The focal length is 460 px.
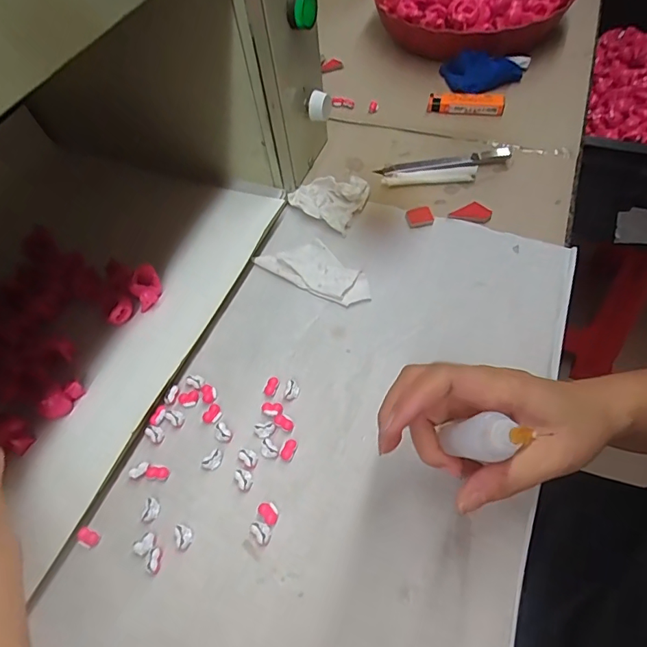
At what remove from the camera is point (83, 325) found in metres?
0.355

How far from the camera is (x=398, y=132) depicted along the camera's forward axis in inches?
19.67

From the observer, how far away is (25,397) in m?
0.327

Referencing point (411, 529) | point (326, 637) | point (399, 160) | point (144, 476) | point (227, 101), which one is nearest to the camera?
point (326, 637)

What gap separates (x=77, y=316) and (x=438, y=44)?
0.493m

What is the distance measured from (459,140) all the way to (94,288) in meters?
0.383

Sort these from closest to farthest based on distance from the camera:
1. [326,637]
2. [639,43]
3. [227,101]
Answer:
[326,637] → [227,101] → [639,43]

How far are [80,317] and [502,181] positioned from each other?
393 mm

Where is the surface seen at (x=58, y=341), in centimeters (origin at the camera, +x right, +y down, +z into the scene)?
(-19.9, 1.4, 34.8)

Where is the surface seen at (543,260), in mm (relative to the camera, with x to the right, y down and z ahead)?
(185, -53, 388)

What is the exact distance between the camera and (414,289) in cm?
38.3

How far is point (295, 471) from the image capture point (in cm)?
30.8

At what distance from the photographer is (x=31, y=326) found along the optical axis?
13.88 inches

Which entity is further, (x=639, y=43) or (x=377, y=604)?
(x=639, y=43)

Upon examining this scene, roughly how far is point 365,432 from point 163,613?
161 mm

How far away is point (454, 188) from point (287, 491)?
0.317 meters

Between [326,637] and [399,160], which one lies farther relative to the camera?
[399,160]

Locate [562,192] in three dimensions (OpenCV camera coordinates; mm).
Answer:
(221, -121, 429)

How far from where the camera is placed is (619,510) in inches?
12.15

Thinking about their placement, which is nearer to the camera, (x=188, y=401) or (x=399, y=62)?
(x=188, y=401)

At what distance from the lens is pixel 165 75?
0.391m

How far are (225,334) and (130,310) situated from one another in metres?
0.076

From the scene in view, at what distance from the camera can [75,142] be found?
476 mm
